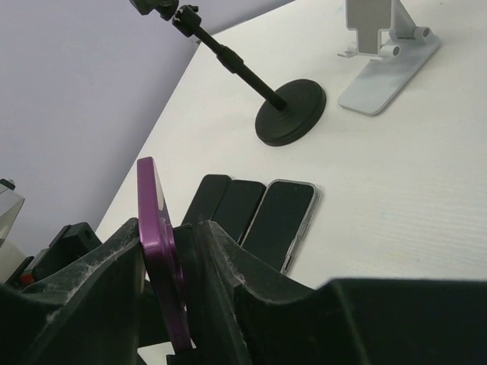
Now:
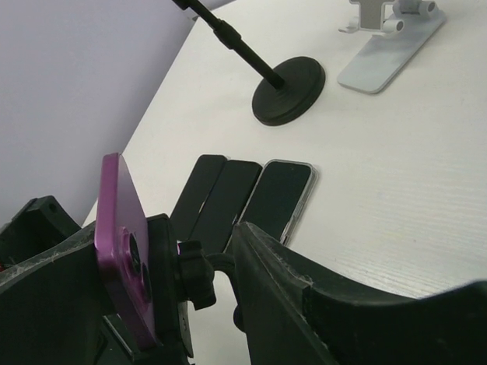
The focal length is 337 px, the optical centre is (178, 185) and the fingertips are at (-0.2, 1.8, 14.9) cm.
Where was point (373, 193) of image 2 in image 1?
[376, 213]
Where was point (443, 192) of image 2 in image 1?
[444, 212]
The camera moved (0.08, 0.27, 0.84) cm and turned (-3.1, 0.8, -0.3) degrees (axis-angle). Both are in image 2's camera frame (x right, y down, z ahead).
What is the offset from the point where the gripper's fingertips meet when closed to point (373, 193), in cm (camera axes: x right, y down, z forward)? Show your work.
Same point in image 1: (376, 213)
Lens distortion: small
Corrected for the turn = (376, 213) rotated by (3.1, -0.8, 0.3) degrees = (369, 196)
Shift in x = 369 - 373 = -4 px, too small to triangulate
Estimated depth ≈ 33.0 cm
Right of the camera ≈ 19.3 cm
Down from the camera ≈ 0.8 cm
From the fingertips = (right, down, depth) - fingertips = (19.3, 0.8, 33.0) - (-0.2, 1.8, 14.9) = (19.5, -1.0, 18.1) cm
Would the fingertips close on that exact spot? no
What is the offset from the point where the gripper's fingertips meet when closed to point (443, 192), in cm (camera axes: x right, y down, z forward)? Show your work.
Same point in image 1: (444, 212)
Lens distortion: small
Corrected for the turn = (444, 212) rotated by (3.1, -0.8, 0.3) degrees = (436, 195)
Shift in x = 436 - 443 = -7 px, too small to triangulate
Estimated depth ≈ 28.6 cm
Right of the camera ≈ 22.8 cm
Down from the camera ≈ 0.6 cm
From the fingertips = (right, down, depth) - fingertips = (22.8, 0.6, 28.6) - (-0.2, 1.8, 14.9) = (23.0, -1.2, 13.7) cm
Would the fingertips close on that exact spot? no
